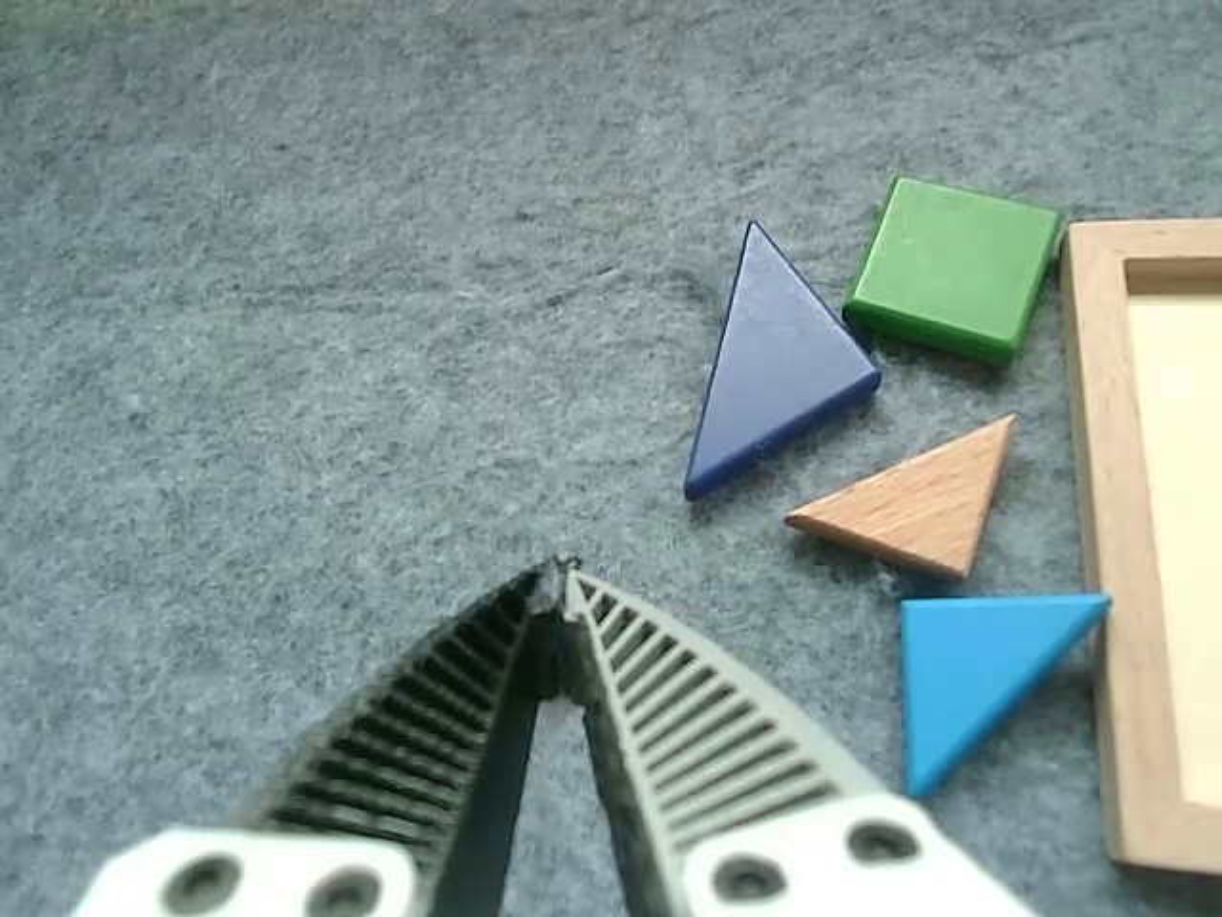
(1) Considering the location of the green square located at (957, 258), what displacement along the camera's left/right, up/down and forward/back would the blue triangle located at (791, 367) need to reach it? (in centimetres)
Solution: right by 3.4 cm, up by 2.2 cm, forward by 0.1 cm
(2) As seen in the frame, should the plain wood triangle located at (919, 514) be carried up or down to reach the green square?
Solution: up
(3) Hey, can you tell me if the green square is wider than 2 cm? True or false?
Solution: true
